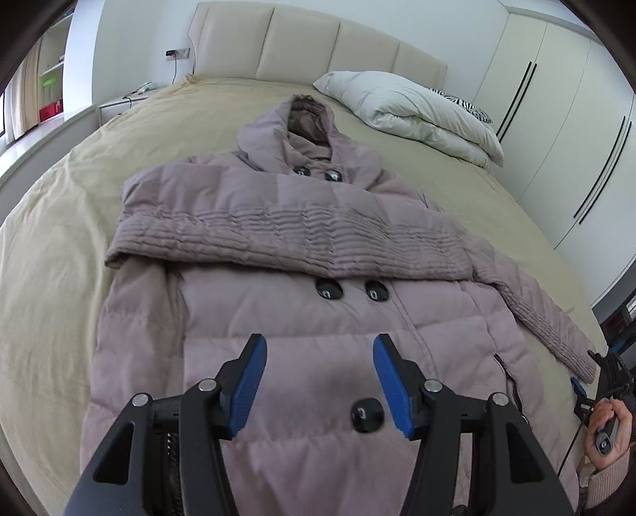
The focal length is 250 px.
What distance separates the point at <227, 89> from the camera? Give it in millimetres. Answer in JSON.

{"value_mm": 863}

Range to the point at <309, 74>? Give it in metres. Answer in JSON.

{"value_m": 1.143}

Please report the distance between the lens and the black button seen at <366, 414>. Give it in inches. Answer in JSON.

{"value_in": 6.2}

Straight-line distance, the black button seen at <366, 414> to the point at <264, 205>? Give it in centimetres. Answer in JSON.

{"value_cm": 20.9}

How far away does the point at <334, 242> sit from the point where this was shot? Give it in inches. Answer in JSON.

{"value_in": 9.1}

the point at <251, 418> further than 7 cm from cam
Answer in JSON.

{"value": true}

